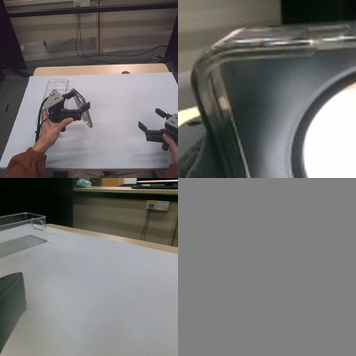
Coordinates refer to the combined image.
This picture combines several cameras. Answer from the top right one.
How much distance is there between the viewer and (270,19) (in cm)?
195.9

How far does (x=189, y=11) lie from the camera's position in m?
1.693

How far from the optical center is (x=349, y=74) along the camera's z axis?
0.072 metres

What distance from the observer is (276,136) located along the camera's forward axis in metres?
0.079

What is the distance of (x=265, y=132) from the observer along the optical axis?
3.11 inches

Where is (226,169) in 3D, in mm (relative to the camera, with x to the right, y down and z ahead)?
(-7, 16, 82)

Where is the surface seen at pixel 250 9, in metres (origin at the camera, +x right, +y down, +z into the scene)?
(-0.063, -0.353, 1.871)

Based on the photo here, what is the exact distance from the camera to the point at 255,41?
7.5cm

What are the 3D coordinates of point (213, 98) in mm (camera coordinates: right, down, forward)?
(-9, 2, 79)

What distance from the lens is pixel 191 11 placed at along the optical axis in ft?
5.563

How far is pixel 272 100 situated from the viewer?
77mm

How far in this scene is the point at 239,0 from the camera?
1.820 m
